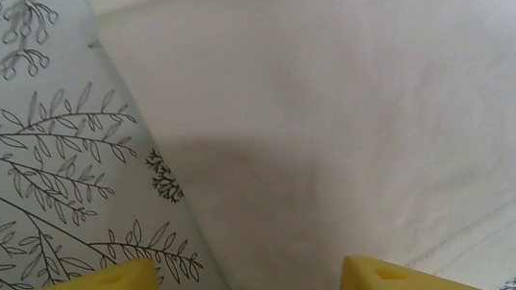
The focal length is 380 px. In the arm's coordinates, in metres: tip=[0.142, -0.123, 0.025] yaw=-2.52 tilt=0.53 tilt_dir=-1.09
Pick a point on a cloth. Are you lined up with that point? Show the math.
Cloth: at (331, 66)
Going straight down, the gripper lands at: (245, 258)
Offset right in the image ≈ 0.027 m
Offset up in the image ≈ 0.057 m
Image right, in the arm's axes = (cos(yaw), sin(yaw)) = (cos(-2.52), sin(-2.52)) = (-0.813, -0.582)
Image up, in the arm's axes = (-sin(yaw), cos(yaw)) = (0.582, -0.813)
Move = offset right × image right + offset up × image up = 0.027 × (-0.813, -0.582) + 0.057 × (0.582, -0.813) = (0.011, -0.062) m
Goal = tip + move = (0.142, -0.123) + (0.011, -0.062) = (0.153, -0.185) m
Length of the move = √(0.011² + (-0.062)²) = 0.063 m
Lined up (within 0.02 m)? 0.063 ≥ 0.02, so no
